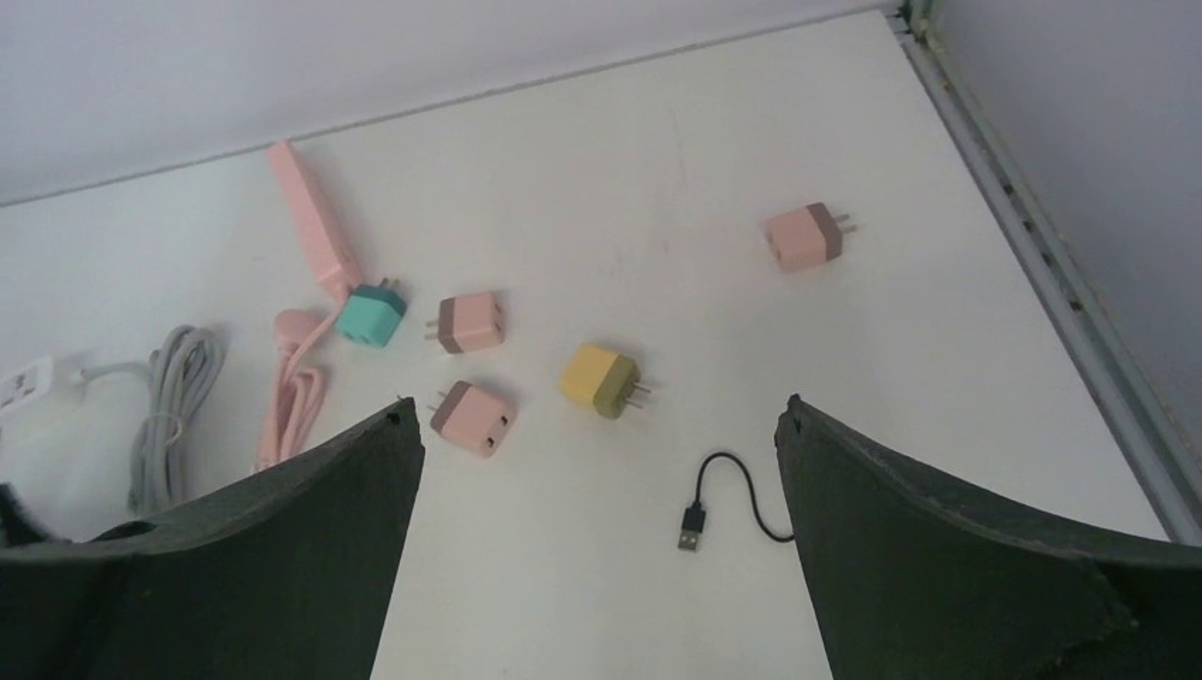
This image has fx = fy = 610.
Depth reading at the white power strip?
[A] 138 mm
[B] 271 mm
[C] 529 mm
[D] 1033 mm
[C]
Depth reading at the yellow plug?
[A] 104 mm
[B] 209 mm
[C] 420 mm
[C]
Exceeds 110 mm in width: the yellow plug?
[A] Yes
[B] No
[B]
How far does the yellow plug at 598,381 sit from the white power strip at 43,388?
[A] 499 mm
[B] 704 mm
[A]
